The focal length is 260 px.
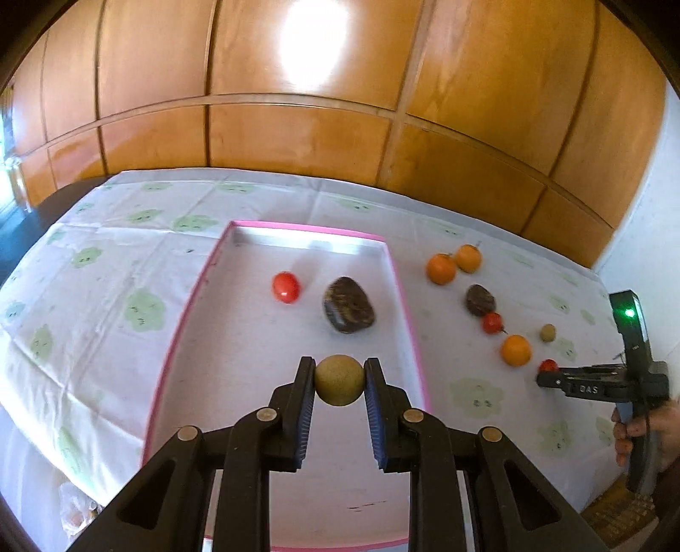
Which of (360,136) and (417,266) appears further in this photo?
(360,136)

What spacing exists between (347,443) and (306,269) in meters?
0.181

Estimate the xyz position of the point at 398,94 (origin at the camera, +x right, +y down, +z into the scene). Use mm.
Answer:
(109, -364, 360)

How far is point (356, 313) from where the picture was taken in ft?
0.718

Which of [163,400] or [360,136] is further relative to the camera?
[360,136]

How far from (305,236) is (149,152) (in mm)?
521

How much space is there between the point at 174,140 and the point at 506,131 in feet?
2.327

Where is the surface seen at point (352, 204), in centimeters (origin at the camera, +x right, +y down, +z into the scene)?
(2.5, -15.0, 41.3)

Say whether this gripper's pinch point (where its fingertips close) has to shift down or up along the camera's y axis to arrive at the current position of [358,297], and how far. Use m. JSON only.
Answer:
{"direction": "up", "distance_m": 0.033}

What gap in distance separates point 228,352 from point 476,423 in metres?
0.227

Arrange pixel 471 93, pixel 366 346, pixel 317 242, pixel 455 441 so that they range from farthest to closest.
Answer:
pixel 471 93, pixel 317 242, pixel 366 346, pixel 455 441

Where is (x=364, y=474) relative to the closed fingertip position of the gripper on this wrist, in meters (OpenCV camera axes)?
(0.018, 0.091, 0.022)

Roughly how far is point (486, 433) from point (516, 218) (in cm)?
62.9

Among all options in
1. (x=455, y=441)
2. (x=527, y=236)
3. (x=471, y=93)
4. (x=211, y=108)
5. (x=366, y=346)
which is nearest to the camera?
(x=455, y=441)

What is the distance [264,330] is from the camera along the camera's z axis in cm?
22.0

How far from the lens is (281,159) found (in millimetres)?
471

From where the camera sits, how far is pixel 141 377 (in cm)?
16.7

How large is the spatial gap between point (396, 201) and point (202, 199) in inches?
13.52

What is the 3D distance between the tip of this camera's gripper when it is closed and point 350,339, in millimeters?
101

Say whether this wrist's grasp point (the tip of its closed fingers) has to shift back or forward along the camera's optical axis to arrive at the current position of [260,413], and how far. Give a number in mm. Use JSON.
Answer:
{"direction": "back", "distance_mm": 57}

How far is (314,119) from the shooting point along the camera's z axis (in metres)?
0.410

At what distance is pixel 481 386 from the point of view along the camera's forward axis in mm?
221

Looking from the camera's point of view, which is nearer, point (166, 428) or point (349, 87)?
point (166, 428)

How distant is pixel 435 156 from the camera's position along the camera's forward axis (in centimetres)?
44.0

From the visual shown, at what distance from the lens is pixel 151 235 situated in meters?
0.288

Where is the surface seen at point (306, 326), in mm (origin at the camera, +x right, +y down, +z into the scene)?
(-28, 28, 231)

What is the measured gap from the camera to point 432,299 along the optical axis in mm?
294
